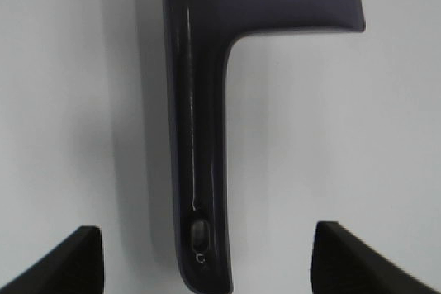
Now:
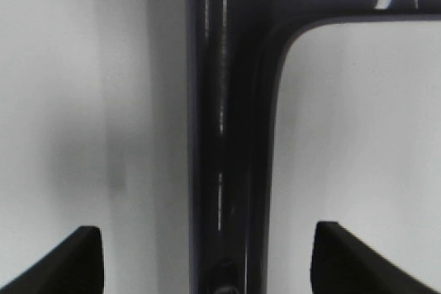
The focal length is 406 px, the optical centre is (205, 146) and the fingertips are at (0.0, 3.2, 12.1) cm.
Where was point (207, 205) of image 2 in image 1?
[183, 166]
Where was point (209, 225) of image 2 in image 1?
[185, 179]
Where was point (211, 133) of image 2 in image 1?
[182, 109]
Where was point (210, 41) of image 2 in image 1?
[180, 49]
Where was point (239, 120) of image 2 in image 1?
[200, 100]
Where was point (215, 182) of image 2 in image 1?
[188, 145]
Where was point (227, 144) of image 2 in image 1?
[194, 117]
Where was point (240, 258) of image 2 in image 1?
[209, 203]
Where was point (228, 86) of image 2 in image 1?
[194, 79]
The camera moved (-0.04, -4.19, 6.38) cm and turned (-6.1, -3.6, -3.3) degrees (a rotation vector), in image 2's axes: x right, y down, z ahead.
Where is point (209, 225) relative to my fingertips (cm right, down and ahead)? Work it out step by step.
Match in image 1: (185, 179)
Lens distortion: small
With the camera's turn undone = (185, 179) rotated by (6.1, 3.6, 3.3) degrees = (210, 135)
Parallax in y = 135 - 225 = -90 px
Pixels from centre = 135 - 146 = -11 px
Depth = (focal length * move down - pixels from centre * move ahead) / parallax = (406 * (-4.19) - (-11) * 6.38) / (-90) = (-1701.14 - (-70.18)) / (-90) = -1630.96 / (-90) = 18.1 cm
Right of the camera = (x - centre x) * depth / focal length = (209 - 205) * 18.1 / 406 = 0.2 cm
Down from the camera = (y - centre y) * depth / focal length = (225 - 146) * 18.1 / 406 = 3.5 cm
Offset = (right, down, depth) - fingertips = (0.2, 3.5, 18.1) - (0.0, 3.2, 12.1) = (0.2, 0.3, 6.0) cm
Between the fingers? no
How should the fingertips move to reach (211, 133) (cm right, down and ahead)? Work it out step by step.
Match in image 1: (182, 109)
Lens distortion: small
With the camera's turn undone = (182, 109) rotated by (6.1, 3.6, 3.3) degrees = (211, 64)
Parallax in y = 64 - 133 = -69 px
Pixels from centre = 64 - 146 = -82 px
Depth = (focal length * move down - pixels from centre * move ahead) / parallax = (406 * (-4.19) - (-82) * 6.38) / (-69) = (-1701.14 - (-523.16)) / (-69) = -1177.98 / (-69) = 17.1 cm
Right of the camera = (x - centre x) * depth / focal length = (211 - 205) * 17.1 / 406 = 0.3 cm
Down from the camera = (y - centre y) * depth / focal length = (133 - 146) * 17.1 / 406 = -0.5 cm
Offset = (right, down, depth) - fingertips = (0.3, -0.5, 17.1) - (0.0, 3.2, 12.1) = (0.3, -3.7, 5.0) cm
Between the fingers? no
